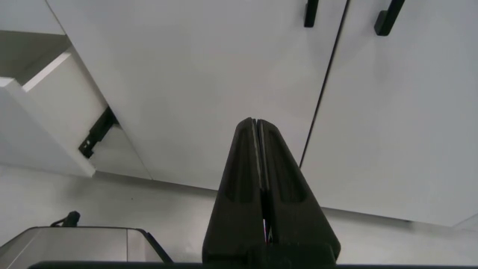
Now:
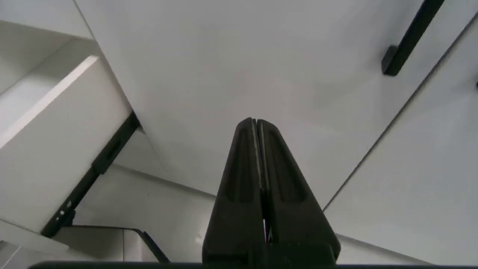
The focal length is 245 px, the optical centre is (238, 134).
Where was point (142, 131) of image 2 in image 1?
[119, 127]
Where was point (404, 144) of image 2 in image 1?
[342, 95]
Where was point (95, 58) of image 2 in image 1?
[68, 55]
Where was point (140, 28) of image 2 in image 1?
[104, 18]
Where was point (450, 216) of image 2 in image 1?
[399, 162]
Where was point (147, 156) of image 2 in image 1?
[126, 154]
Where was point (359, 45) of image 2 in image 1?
[283, 8]
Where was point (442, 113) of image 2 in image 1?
[361, 59]
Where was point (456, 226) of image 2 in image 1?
[407, 172]
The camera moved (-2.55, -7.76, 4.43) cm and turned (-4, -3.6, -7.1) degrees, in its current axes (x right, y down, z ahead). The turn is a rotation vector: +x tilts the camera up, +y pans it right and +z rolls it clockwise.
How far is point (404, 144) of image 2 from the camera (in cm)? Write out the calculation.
Match in image 1: (342, 95)
Lens distortion: small
Corrected for the turn = (342, 95) rotated by (4, 3.6, 7.1) degrees = (367, 91)
Disparity in y = 91 - 144 = -53 px
Pixels from centre = 91 - 134 = -43 px
Depth = (focal length * move down - pixels from centre * move ahead) / disparity = (245 * (-7.76) - (-43) * 4.43) / (-53) = (-1901.2 - (-190.49)) / (-53) = -1710.71 / (-53) = 32.3 cm
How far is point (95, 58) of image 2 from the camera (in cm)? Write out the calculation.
Match in image 1: (68, 55)
Lens distortion: small
Corrected for the turn = (68, 55) rotated by (4, 3.6, 7.1) degrees = (97, 20)
Disparity in y = 20 - 58 = -38 px
Pixels from centre = 20 - 134 = -114 px
Depth = (focal length * move down - pixels from centre * move ahead) / disparity = (245 * (-7.76) - (-114) * 4.43) / (-38) = (-1901.2 - (-505.02)) / (-38) = -1396.18 / (-38) = 36.7 cm
